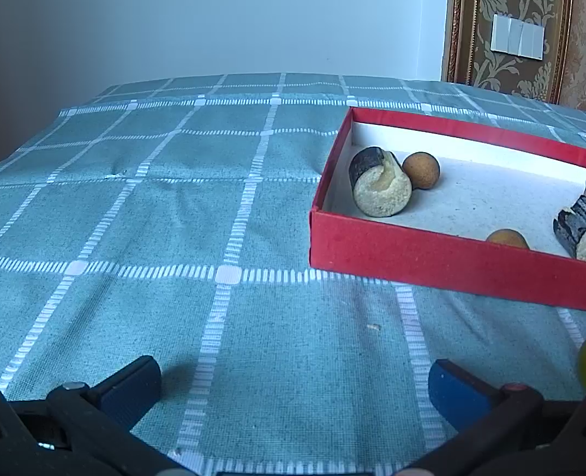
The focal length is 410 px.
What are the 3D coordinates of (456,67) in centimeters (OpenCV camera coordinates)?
(35.6, -37.8, 78.8)

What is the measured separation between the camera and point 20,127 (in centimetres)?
71.1

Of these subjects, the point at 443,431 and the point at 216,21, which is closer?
the point at 443,431

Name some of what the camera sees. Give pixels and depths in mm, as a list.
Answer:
- white floor [471, 200]: 270 mm

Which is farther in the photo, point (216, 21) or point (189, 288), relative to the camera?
point (216, 21)

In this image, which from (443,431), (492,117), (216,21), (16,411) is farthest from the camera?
(216,21)

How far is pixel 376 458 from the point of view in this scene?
124 mm

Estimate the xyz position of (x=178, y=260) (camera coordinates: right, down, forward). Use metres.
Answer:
(-0.063, 0.012, 0.218)

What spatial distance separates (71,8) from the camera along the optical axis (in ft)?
2.04

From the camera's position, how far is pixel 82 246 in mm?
228

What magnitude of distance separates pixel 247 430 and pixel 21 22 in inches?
34.21

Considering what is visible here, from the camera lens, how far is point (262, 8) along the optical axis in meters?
0.72

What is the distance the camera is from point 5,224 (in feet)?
0.83

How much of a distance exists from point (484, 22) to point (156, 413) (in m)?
0.95

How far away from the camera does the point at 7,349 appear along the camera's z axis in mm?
156

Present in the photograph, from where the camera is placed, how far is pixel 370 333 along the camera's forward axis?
17.4cm

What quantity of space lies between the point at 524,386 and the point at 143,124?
0.43m

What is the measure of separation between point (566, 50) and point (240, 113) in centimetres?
94.7
